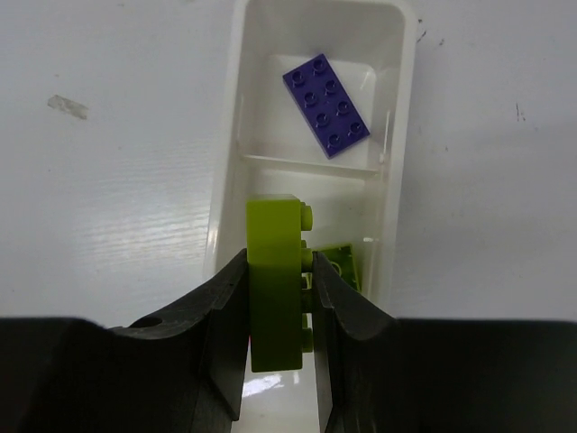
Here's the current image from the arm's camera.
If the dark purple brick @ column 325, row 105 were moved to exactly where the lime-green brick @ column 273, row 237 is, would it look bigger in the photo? yes
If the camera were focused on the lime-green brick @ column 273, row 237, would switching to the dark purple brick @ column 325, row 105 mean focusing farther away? yes
